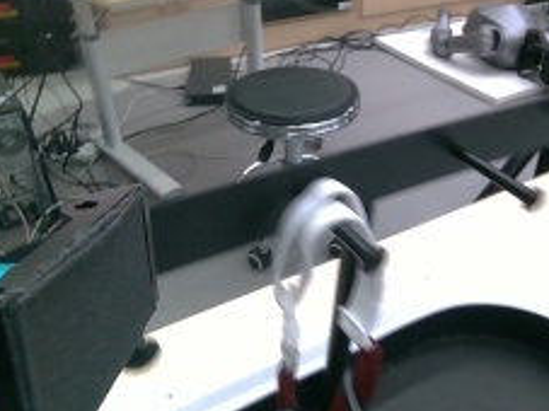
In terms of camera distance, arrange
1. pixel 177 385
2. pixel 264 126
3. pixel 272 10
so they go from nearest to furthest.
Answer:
pixel 177 385
pixel 264 126
pixel 272 10

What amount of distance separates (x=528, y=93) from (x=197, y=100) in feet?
4.640

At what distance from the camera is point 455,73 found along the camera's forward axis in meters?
2.319

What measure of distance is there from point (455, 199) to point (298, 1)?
1612 millimetres

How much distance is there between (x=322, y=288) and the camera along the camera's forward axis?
15.97 inches

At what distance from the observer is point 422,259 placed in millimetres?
441

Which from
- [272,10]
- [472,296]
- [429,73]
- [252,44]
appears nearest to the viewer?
[472,296]

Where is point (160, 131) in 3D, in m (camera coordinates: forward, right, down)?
(2.045, -0.424, -0.282)

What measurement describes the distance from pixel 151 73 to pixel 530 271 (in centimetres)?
240.0

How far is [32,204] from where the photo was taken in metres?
1.552

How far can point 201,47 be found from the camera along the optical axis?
74.12 inches

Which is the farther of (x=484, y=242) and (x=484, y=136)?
(x=484, y=242)

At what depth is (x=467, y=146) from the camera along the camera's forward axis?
195mm

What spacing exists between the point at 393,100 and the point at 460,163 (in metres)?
2.101

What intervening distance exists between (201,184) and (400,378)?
4.727 ft

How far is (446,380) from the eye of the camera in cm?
32.1

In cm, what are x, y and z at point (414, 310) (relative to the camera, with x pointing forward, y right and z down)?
(39.3, 10.7, 8.0)

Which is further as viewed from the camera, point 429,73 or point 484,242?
point 429,73

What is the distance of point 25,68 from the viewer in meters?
2.518

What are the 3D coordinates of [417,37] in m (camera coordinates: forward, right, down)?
(2.791, 0.788, -0.928)

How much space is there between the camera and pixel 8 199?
1.476 metres

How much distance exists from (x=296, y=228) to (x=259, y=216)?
1.4cm

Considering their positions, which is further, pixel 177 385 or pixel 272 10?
pixel 272 10
